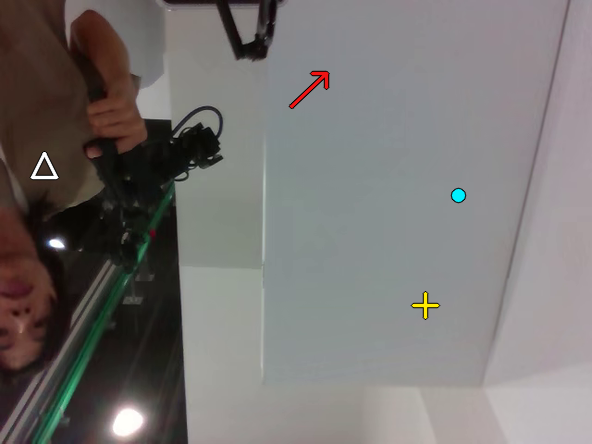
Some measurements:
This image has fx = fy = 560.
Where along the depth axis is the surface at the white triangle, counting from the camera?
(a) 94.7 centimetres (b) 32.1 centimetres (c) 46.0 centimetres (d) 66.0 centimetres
a
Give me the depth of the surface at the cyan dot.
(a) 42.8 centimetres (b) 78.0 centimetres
b
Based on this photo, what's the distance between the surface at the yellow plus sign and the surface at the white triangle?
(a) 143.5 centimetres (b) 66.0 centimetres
b
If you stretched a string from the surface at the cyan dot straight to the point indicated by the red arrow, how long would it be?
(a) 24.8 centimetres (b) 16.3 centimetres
a
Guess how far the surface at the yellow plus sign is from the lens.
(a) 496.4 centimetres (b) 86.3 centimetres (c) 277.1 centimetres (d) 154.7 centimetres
b
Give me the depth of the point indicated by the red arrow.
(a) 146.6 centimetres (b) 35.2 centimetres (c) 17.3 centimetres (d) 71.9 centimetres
d
